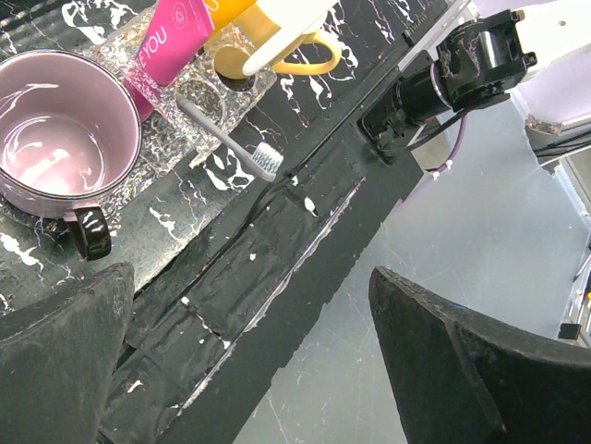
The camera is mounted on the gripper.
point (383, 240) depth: 48cm
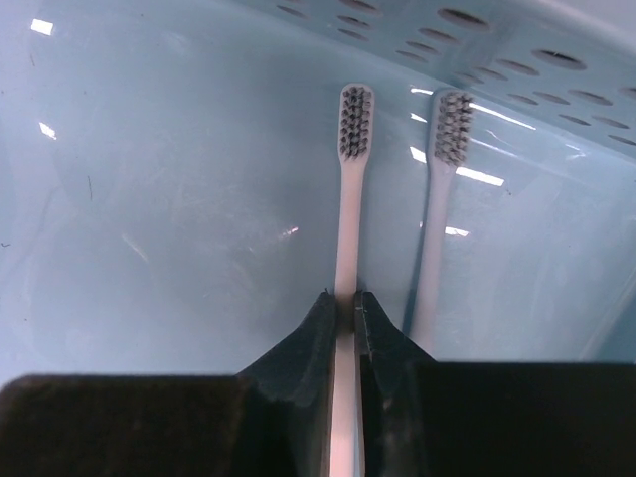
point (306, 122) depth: 13cm
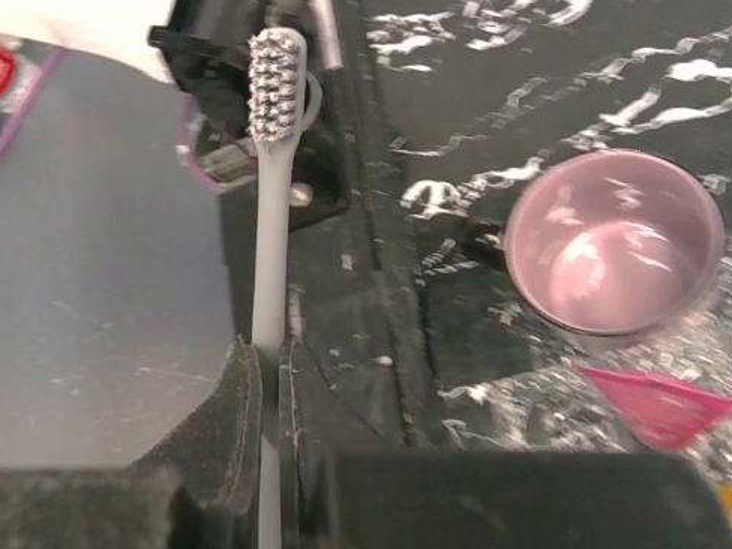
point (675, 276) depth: 36cm
